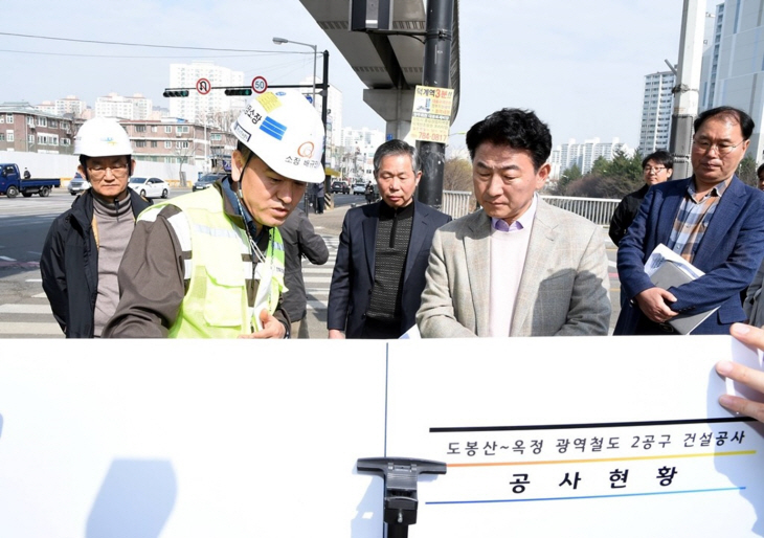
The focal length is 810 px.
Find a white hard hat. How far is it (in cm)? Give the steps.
Pixel: (284, 134)
Endpoints: (252, 99), (322, 180)
Span in pixels = √((322 - 252)² + (180 - 99)²) = 107 px
True span ≈ 21.8 cm
Depth = focal length · true span / span in pixels = 810 · 21.8 / 107 = 165.0 cm
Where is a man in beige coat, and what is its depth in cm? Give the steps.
Pixel: (515, 247)
Endpoints: (509, 109), (519, 335)
Span in pixels = √((519 - 509)² + (335 - 109)²) = 226 px
True span ≈ 54.6 cm
Depth = focal length · true span / span in pixels = 810 · 54.6 / 226 = 195.7 cm
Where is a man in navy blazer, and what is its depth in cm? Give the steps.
Pixel: (383, 252)
Endpoints: (362, 336), (410, 146)
Span in pixels = √((410 - 362)² + (336 - 146)²) = 196 px
True span ≈ 65.3 cm
Depth = focal length · true span / span in pixels = 810 · 65.3 / 196 = 269.9 cm
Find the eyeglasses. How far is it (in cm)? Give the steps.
Pixel: (711, 146)
Endpoints: (693, 146), (742, 142)
Span in pixels = √((742 - 693)² + (146 - 142)²) = 49 px
True span ≈ 15.0 cm
Depth = focal length · true span / span in pixels = 810 · 15.0 / 49 = 248.0 cm
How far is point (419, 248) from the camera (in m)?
2.645
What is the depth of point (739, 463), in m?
1.519
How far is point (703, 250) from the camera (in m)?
2.395
